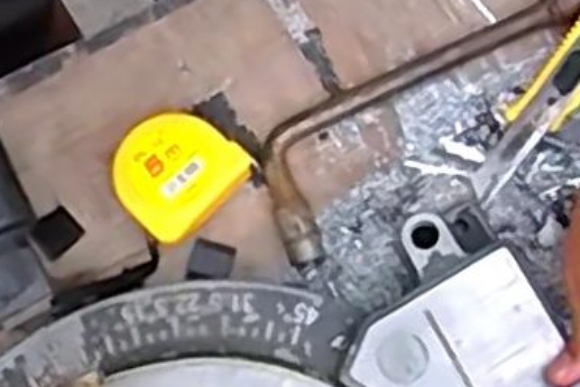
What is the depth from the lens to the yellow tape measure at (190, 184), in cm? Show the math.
Edges: (127, 214), (216, 127)
Physical size across the line of sight ~ 7.4 cm
Apparent size = sqrt((216 - 127)**2 + (214 - 127)**2) = 124 px
Focal length ~ 1030 px
Depth = focal length * physical size / apparent size = 1030 * 7.4 / 124 = 61.5 cm
